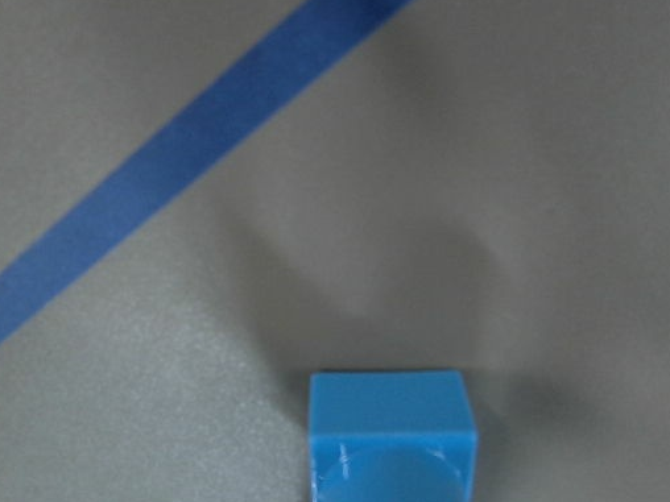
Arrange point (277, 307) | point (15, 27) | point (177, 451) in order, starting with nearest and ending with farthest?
point (15, 27)
point (277, 307)
point (177, 451)

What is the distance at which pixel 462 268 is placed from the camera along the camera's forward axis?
0.390 ft

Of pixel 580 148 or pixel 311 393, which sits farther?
pixel 311 393

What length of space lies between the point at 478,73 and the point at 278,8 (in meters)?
0.033

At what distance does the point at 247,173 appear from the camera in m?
0.109

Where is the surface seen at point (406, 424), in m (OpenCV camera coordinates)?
(0.014, 0.034, 0.120)

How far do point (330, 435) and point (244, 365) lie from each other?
0.082 ft

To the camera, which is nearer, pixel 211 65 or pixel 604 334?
pixel 211 65

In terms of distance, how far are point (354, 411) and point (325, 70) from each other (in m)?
0.066

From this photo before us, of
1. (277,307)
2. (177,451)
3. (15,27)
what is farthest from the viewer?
(177,451)

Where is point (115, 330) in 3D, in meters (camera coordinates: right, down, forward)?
(-0.045, 0.016, 0.126)

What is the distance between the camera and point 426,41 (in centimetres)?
9.8

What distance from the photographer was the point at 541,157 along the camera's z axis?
0.108 meters

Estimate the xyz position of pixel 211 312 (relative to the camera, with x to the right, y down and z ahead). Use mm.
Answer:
(-25, 13, 124)

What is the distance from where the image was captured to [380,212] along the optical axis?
11.3 centimetres

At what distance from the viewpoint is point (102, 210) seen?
113 mm

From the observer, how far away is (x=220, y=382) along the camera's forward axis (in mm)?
133

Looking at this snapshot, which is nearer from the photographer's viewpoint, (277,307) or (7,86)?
(7,86)

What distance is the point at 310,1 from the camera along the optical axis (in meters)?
0.095

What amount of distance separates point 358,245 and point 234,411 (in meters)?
0.051

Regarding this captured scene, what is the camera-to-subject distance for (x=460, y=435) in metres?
0.118

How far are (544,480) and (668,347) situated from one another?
4.6 centimetres

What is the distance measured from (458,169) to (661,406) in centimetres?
7.8
